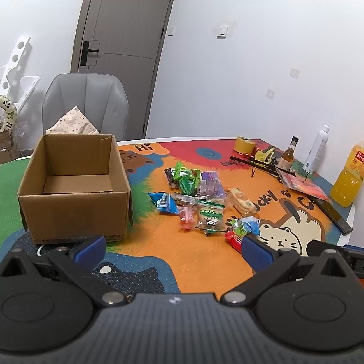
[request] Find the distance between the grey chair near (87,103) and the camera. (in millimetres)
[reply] about 1003 millimetres
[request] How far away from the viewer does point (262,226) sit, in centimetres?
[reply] about 43.4 centimetres
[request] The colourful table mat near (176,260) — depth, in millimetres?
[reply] about 311 millimetres
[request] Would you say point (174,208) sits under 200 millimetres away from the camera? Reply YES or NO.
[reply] NO
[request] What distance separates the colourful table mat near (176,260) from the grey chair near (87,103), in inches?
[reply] about 40.3 inches
